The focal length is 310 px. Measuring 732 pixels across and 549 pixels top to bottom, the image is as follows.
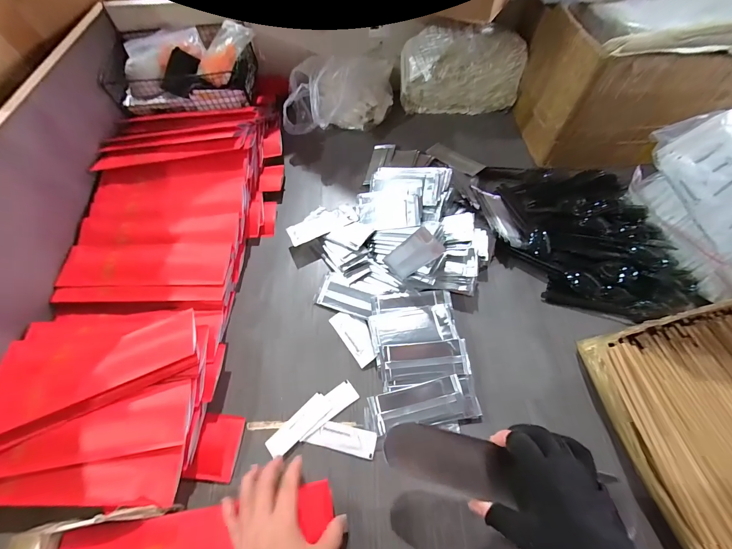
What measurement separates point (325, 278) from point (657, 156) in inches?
22.59

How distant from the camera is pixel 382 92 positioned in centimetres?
72.6

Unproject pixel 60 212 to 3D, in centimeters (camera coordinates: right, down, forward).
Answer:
(-50.3, -10.2, 51.0)

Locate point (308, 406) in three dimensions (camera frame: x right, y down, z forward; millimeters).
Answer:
(-79, 180, 425)

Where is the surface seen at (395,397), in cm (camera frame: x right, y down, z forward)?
(4.0, 16.6, 41.7)

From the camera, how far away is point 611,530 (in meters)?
0.261

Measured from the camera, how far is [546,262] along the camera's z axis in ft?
1.681

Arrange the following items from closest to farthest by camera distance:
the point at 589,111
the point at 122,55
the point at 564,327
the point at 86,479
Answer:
the point at 86,479 → the point at 564,327 → the point at 589,111 → the point at 122,55

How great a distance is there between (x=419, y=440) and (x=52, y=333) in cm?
54.1

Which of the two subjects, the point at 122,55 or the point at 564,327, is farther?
the point at 122,55

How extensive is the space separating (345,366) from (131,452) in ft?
0.895

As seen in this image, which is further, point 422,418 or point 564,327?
point 564,327

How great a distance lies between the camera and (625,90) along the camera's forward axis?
496mm

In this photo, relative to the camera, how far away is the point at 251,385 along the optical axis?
441 mm

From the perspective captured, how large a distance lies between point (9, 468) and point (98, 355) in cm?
14.4

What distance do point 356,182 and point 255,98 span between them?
304mm

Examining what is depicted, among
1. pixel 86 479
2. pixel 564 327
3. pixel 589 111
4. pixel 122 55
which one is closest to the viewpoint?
pixel 86 479

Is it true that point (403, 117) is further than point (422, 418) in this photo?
Yes

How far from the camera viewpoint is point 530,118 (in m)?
0.661

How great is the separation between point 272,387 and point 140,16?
0.799 metres

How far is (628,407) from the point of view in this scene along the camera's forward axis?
37.6 cm

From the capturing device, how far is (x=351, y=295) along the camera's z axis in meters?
0.494

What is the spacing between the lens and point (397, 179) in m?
0.524
